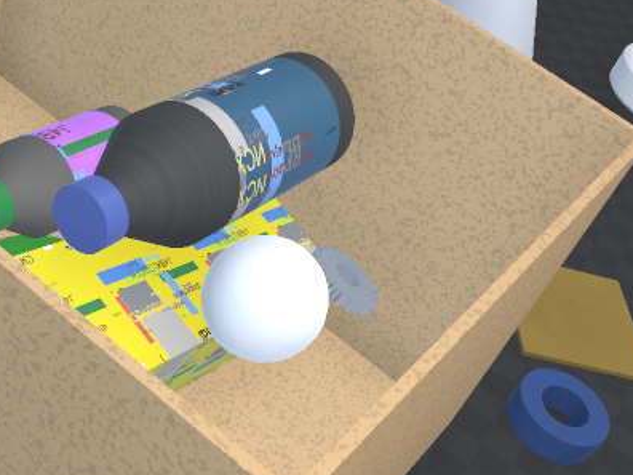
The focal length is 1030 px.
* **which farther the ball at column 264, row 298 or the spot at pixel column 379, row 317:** The spot at pixel column 379, row 317.
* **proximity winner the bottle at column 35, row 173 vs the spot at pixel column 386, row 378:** The bottle at column 35, row 173.
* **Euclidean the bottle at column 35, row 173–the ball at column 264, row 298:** 6.6 inches.
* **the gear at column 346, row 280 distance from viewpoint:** 22.4 inches.
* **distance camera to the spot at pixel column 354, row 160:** 22.9 inches.
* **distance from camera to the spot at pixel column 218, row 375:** 23.0 inches.
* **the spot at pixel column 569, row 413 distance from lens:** 26.0 inches.
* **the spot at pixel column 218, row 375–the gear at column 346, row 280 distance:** 3.6 inches.
